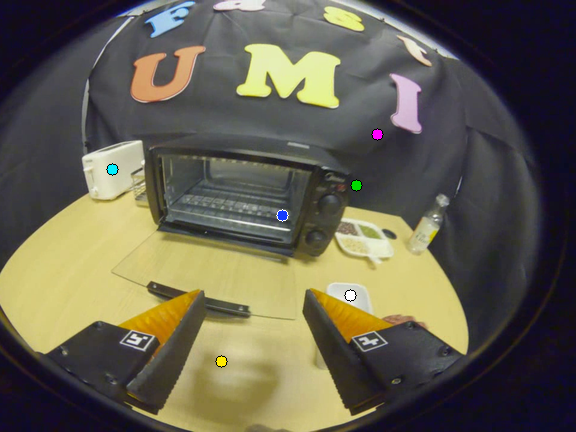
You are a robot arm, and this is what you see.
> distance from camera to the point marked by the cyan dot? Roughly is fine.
Around 36 cm
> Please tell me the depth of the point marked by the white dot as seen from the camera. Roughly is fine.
Around 27 cm
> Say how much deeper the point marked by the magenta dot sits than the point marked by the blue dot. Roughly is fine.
Around 19 cm
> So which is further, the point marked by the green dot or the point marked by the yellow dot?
The point marked by the green dot
